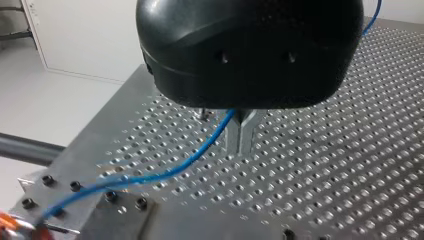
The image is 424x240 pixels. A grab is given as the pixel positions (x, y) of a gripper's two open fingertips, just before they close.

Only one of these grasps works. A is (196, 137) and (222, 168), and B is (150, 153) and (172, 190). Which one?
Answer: A

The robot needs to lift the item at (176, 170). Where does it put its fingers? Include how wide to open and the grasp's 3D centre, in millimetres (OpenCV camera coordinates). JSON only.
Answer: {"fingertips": [[196, 150], [225, 150]], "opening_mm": 28, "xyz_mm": [-4, 20, 289]}

